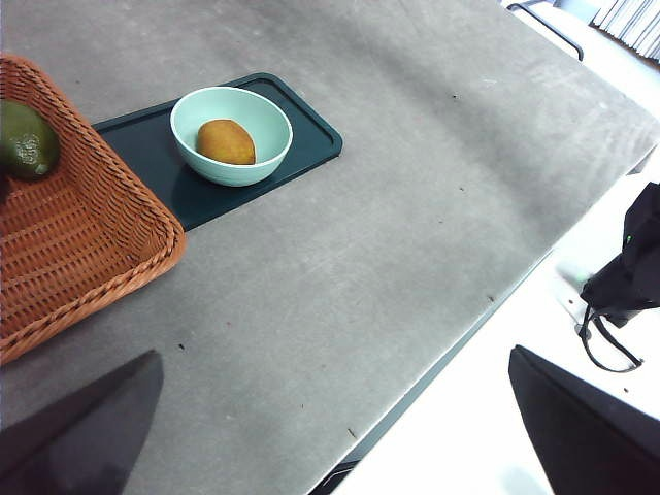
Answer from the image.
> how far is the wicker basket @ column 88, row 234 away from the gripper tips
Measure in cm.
The fingertips are 37.5 cm from the wicker basket @ column 88, row 234.
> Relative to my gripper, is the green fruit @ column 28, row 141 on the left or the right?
I'm going with left.
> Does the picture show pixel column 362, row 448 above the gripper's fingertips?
No.
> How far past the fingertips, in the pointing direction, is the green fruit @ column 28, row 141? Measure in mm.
I'd say 306 mm.
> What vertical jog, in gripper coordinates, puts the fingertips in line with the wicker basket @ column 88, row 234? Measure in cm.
The up/down offset of the wicker basket @ column 88, row 234 from the tool axis, in the gripper's own frame, is 6.5 cm down.
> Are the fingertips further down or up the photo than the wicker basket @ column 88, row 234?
The fingertips are further down in the photo.
